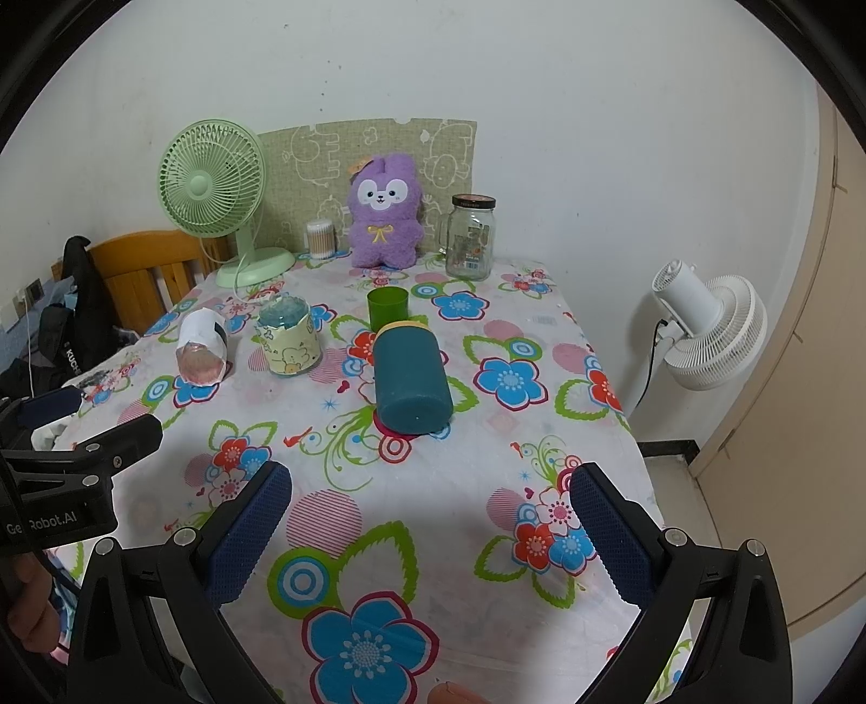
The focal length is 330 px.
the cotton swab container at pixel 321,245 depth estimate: 62.2 centimeters
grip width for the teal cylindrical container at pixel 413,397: 6.2 centimeters
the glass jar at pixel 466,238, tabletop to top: 13.3 centimeters
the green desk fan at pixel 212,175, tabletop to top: 30.0 centimeters
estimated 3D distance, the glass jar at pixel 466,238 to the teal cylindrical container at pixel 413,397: 34.6 centimeters
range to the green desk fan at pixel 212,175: 37.1 centimeters
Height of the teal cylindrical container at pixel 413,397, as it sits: 5.6 centimeters
